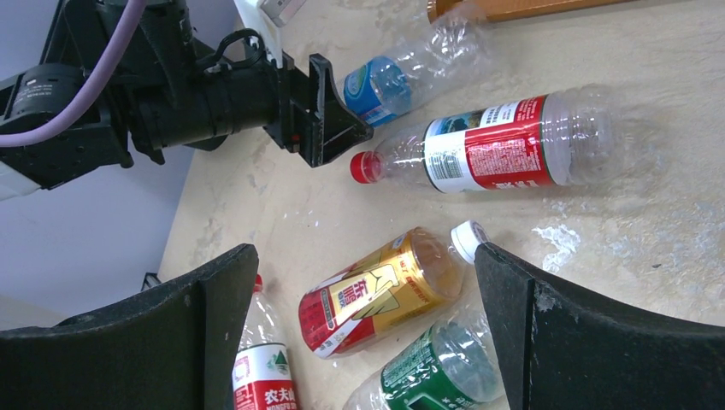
Prompt: A card covers exactly one half of the image, left or right. Which half must it be if the red-and-white label located at x=484, y=153 is showing?
A: right
B: left
Response: B: left

Prompt: Suppose the picture is rotated 180 degrees. Which side of the gripper would the red-and-white label located at x=484, y=153 then be on, right or left?
A: left
B: right
Response: A: left

Prompt: If y counts upward from the bottom of the image, does max(y of the green label located at x=419, y=389, y of the red-and-white label located at x=484, y=153) equal the y of the green label located at x=419, y=389?
A: yes
B: no
Response: B: no

